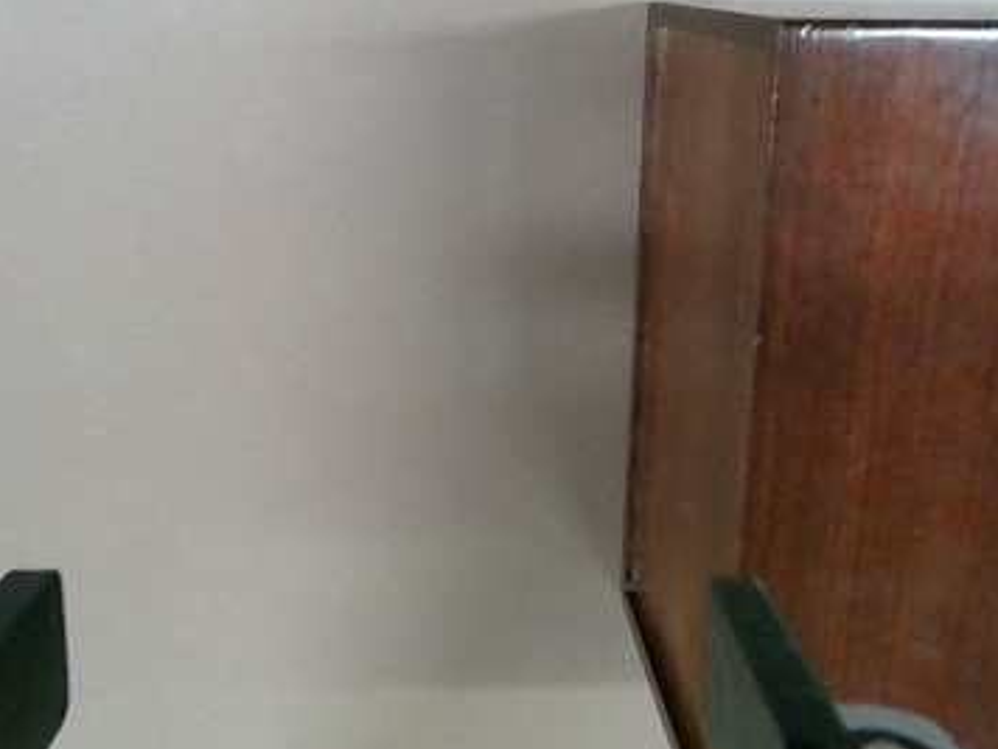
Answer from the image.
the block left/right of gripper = Right
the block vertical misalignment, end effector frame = Up 19 mm
